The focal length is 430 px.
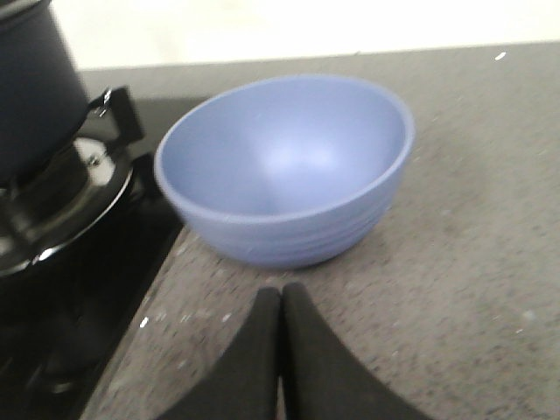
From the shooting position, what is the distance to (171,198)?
0.22 metres

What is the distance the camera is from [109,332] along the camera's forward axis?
0.25 metres

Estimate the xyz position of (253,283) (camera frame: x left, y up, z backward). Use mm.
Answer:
(18, -51, -263)

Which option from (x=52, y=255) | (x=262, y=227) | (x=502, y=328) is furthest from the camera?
(x=52, y=255)

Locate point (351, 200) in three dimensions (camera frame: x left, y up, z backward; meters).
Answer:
(-0.031, 0.000, -0.193)

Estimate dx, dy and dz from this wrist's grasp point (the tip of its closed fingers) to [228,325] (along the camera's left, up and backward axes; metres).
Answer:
(0.031, -0.039, -0.125)

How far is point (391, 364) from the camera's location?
0.21 m

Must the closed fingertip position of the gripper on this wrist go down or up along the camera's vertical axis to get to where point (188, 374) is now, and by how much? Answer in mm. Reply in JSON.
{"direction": "down", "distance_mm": 58}

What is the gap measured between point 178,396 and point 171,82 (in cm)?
38.7

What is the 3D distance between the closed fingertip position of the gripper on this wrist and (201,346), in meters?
0.13

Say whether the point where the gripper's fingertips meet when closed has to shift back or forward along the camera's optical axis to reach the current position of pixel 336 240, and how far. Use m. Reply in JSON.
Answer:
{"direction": "forward", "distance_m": 0.085}

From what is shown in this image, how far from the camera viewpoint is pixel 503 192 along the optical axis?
11.48 inches

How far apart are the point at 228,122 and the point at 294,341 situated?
0.23 metres

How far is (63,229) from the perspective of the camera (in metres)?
0.31

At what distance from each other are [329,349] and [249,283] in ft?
0.61

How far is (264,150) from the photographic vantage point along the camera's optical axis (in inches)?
12.39

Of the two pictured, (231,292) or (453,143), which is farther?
(453,143)

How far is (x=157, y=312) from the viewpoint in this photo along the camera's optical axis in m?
0.26

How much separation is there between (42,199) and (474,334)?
29.3cm

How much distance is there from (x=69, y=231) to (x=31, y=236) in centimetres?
2.5

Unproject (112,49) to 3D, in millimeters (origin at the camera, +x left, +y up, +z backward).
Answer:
(230, 204, -581)

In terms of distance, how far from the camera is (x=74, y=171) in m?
0.34

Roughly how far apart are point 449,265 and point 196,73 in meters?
0.39

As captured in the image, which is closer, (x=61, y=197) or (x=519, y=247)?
(x=519, y=247)

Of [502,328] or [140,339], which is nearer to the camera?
[502,328]

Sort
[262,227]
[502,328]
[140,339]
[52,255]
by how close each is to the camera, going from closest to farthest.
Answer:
[262,227] → [502,328] → [140,339] → [52,255]

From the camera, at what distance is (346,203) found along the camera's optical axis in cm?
19.2
